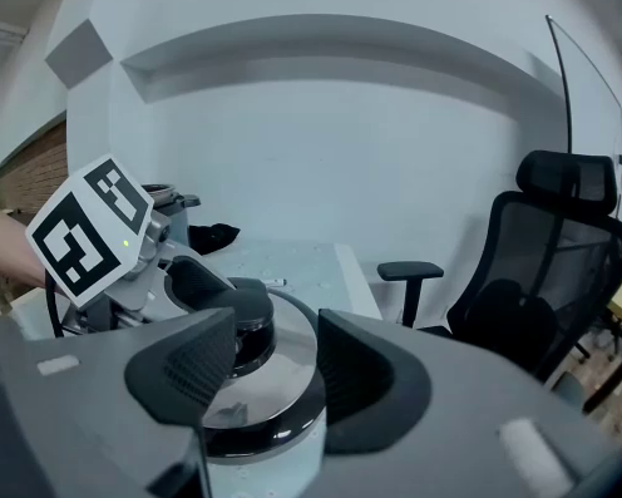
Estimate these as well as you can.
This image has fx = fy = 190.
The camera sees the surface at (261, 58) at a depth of 45.8 cm.
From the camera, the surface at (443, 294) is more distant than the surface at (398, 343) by 77.3 cm.
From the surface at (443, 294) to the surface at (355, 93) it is 93.8 cm.
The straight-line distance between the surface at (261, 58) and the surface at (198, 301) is 78.6 cm.
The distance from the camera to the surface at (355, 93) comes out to 52.9 cm.
